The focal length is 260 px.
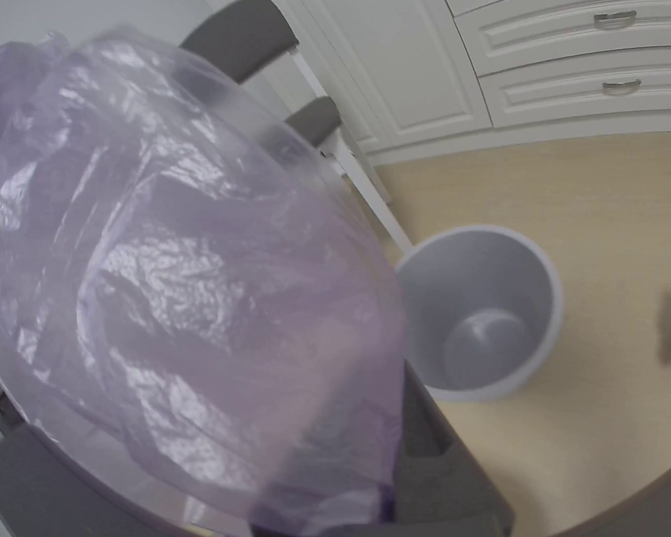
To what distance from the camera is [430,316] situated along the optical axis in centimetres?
42.8

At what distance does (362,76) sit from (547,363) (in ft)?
3.086

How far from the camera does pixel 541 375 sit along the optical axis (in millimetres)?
339

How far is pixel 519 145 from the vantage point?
2.055ft

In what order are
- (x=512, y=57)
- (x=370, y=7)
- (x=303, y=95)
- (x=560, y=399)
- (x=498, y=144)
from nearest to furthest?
(x=560, y=399), (x=512, y=57), (x=370, y=7), (x=498, y=144), (x=303, y=95)

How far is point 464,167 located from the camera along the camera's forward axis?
2.425 feet

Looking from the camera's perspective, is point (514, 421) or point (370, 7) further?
point (370, 7)

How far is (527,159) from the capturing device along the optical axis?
58.1 cm

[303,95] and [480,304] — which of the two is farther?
[303,95]

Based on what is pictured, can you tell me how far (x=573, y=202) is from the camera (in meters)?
0.429

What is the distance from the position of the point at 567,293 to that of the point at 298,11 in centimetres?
107.8

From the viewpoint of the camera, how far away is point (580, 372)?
0.967ft

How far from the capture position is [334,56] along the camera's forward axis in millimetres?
686

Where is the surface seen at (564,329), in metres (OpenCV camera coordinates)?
(0.397, 0.127, 0.346)

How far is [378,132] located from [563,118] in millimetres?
657

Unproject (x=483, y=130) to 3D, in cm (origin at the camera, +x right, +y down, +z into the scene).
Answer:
(48.0, -44.1, 66.5)

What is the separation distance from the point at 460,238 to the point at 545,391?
30.3 centimetres

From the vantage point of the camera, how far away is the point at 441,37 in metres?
0.470

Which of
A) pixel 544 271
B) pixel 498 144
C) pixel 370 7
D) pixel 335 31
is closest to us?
pixel 544 271

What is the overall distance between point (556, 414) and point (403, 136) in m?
0.940

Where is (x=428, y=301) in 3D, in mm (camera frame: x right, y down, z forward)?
(153, 58, 412)

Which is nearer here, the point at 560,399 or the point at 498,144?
the point at 560,399

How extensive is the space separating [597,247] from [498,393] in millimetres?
434
